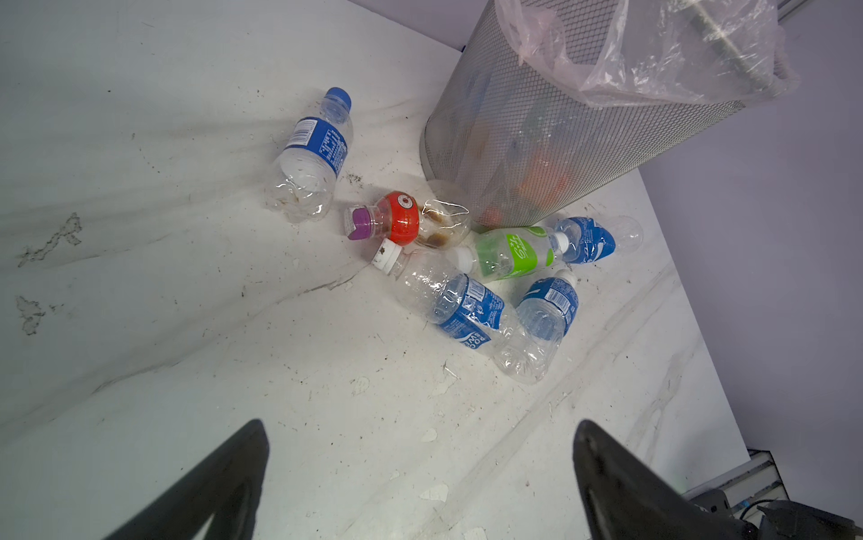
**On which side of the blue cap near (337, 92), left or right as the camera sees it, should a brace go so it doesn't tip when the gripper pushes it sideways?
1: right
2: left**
2

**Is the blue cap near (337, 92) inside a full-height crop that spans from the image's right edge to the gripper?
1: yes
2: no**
2

